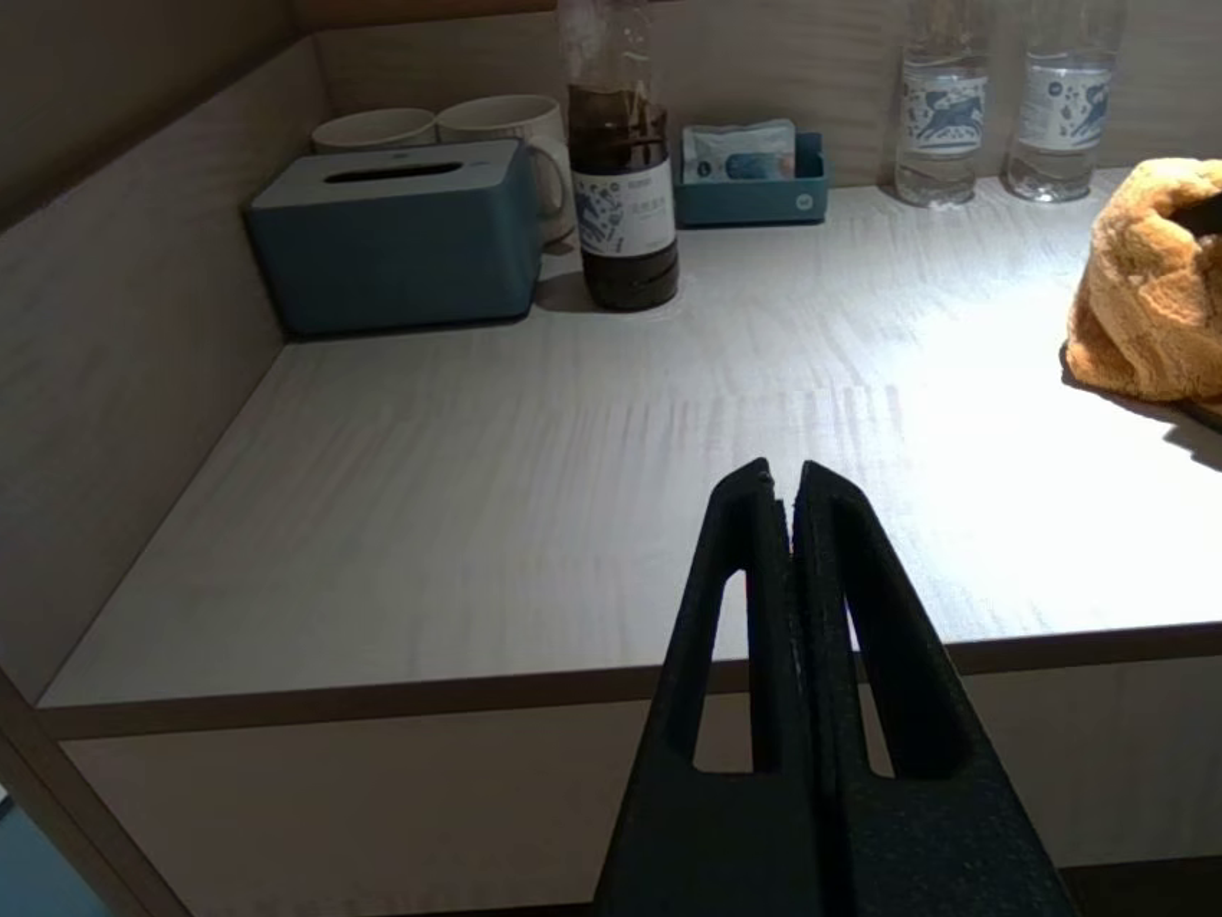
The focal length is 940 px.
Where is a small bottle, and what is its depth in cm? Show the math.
Location: (943, 55)
Edges: (902, 99), (985, 105)
Apparent size = sqrt((985 - 902)**2 + (105 - 99)**2) = 83 px
Actual size ~ 6.1 cm
Distance = focal length * actual size / apparent size = 940 * 6.1 / 83 = 69.1 cm
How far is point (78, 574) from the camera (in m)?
0.410
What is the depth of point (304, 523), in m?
0.463
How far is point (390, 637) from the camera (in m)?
0.397
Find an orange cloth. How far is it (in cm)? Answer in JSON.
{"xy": [1192, 318], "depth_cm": 45.7}
